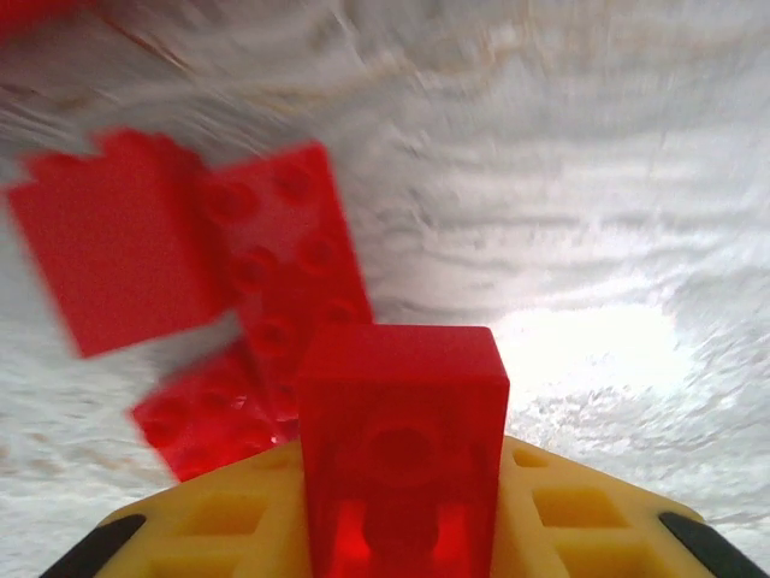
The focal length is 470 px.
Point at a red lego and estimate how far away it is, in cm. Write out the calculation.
Position in the image: (402, 403)
Opposite edges: (302, 450), (499, 450)
Size in the image = 499 - 302 = 197 px
Real size ≈ 3.1 cm
Depth = focal length * real size / size in the image = 470 * 3.1 / 197 = 7.4 cm
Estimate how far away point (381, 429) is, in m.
0.072
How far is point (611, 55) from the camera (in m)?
0.121
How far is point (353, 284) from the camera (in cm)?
11.1
